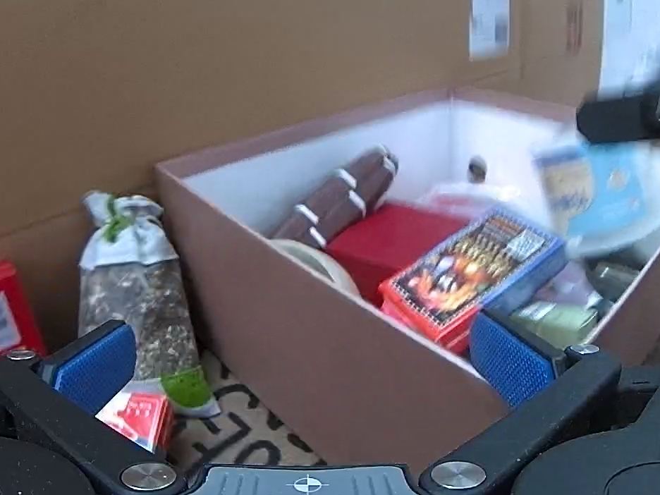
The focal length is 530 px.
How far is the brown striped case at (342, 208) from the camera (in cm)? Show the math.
True size: about 3.6 cm
Edge pixels: (320, 183), (355, 223)
Apparent size = sqrt((355 - 320)^2 + (223 - 183)^2) = 53 px
Distance from the camera = focal length * true size / apparent size = 530 * 3.6 / 53 = 36.0 cm
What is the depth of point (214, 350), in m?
0.323
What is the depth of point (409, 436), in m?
0.177
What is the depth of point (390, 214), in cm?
36.6
